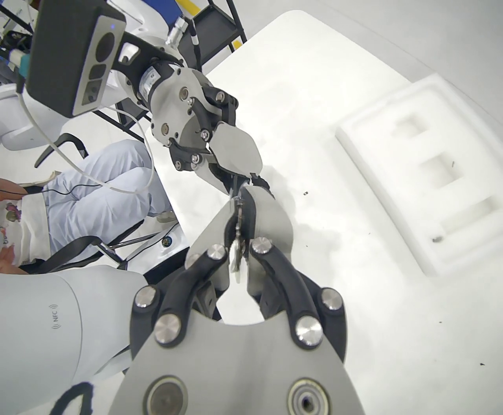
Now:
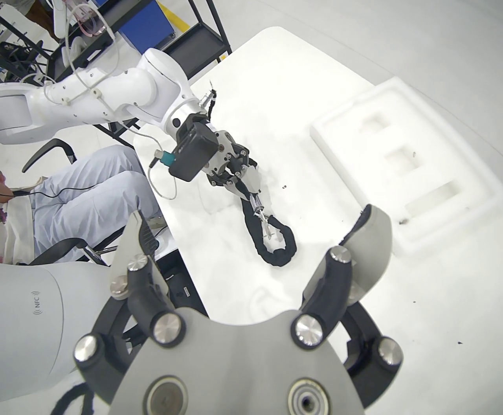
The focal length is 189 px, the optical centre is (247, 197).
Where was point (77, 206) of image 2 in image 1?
[90, 203]
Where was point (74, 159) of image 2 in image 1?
[86, 154]
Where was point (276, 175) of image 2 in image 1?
[297, 181]
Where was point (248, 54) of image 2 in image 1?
[266, 41]
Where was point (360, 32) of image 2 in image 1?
[383, 14]
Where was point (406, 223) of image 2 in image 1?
[440, 241]
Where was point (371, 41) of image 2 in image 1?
[395, 24]
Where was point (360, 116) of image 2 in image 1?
[394, 118]
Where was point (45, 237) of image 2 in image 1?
[60, 234]
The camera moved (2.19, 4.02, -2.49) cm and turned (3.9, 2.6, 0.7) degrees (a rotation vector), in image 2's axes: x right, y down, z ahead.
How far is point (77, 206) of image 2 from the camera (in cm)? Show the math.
In image 1: (90, 203)
Lens distortion: too large to triangulate
Depth: about 65.6 cm
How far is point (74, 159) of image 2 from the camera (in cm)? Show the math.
In image 1: (86, 154)
Lens distortion: too large to triangulate
Depth: about 85.4 cm
